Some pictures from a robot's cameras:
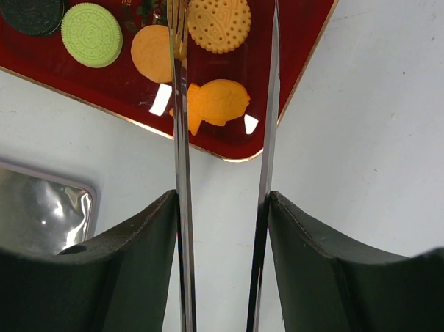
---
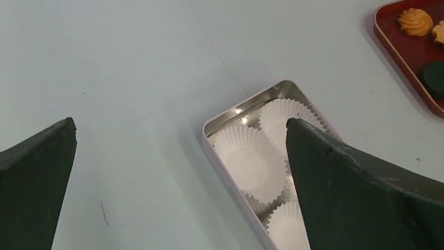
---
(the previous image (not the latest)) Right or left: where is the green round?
left
